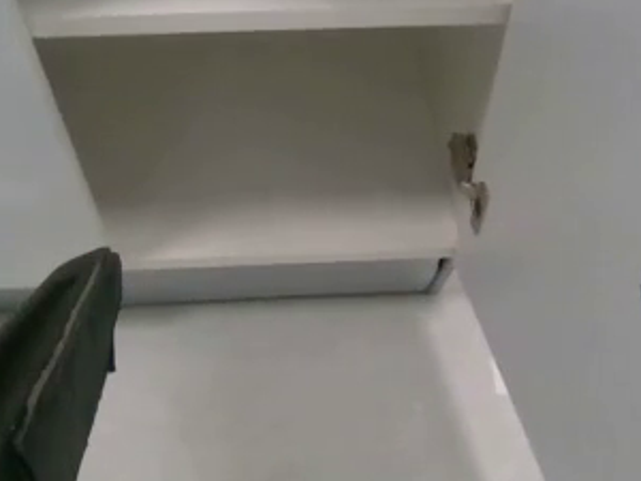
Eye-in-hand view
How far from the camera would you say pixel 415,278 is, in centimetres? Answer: Around 83.2 centimetres.
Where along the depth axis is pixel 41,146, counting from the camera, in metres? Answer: Around 0.620 metres.
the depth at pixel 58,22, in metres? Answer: Around 0.560 metres.
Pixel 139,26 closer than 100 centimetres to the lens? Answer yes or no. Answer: Yes.
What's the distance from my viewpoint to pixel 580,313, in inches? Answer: Around 20.0 inches.
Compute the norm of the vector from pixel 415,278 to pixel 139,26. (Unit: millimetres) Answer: Around 431 millimetres.
